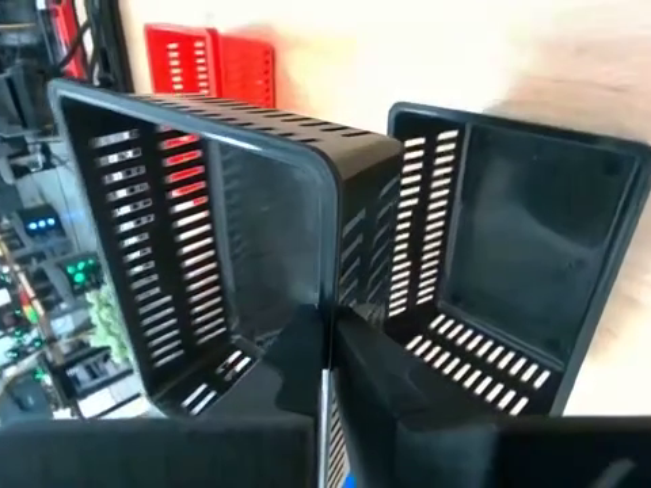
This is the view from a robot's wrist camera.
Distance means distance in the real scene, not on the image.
Query: Distance, pixel (x=596, y=441) to pixel (x=616, y=412)?
Result: Approximately 25.4 cm.
Query: Do you have the table in sight? (Y/N)
Result: Y
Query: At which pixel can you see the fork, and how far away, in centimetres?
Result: There isn't a fork in this view.
